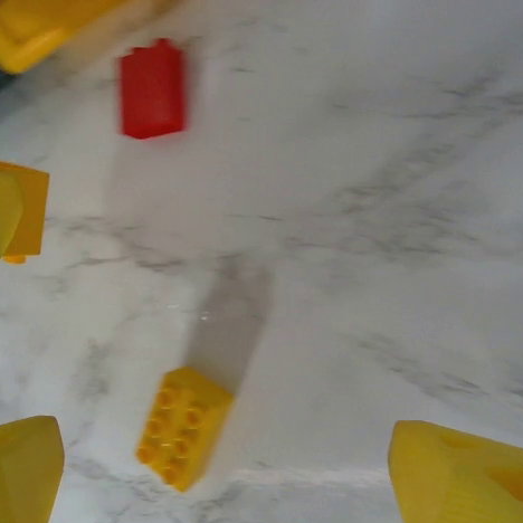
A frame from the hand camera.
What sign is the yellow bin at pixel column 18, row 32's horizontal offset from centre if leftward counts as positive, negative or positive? positive
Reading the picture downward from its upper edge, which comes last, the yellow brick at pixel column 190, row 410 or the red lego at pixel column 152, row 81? the yellow brick
